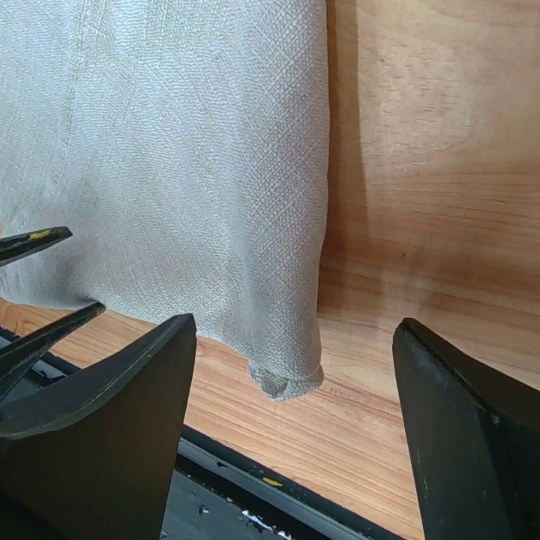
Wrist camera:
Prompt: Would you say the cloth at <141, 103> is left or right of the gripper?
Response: left

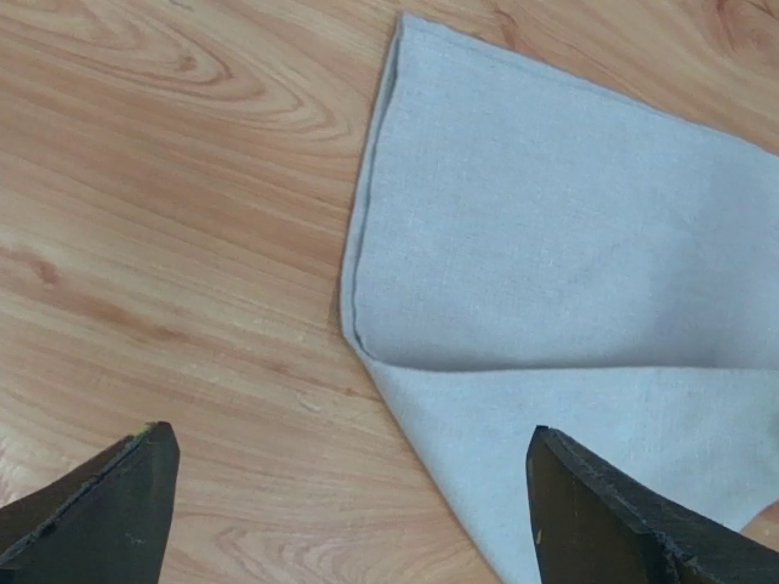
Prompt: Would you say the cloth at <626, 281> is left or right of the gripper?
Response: right

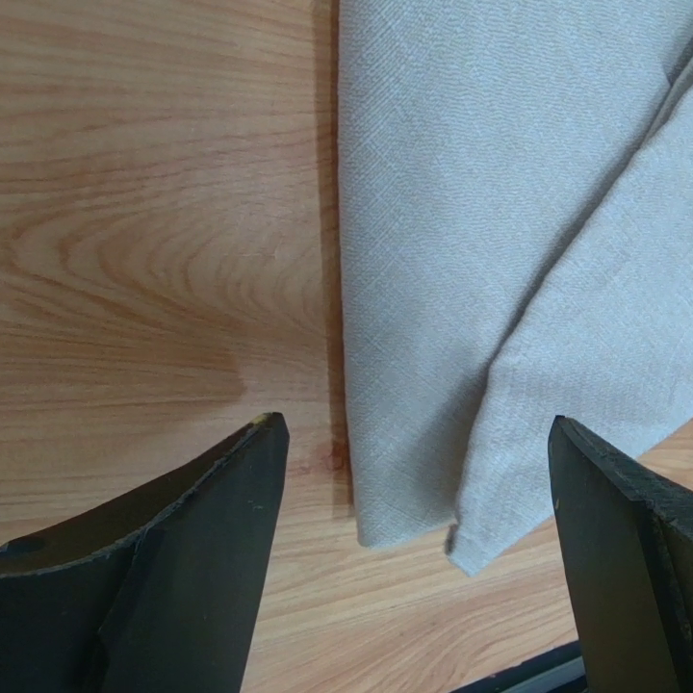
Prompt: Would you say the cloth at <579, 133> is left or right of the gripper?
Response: right

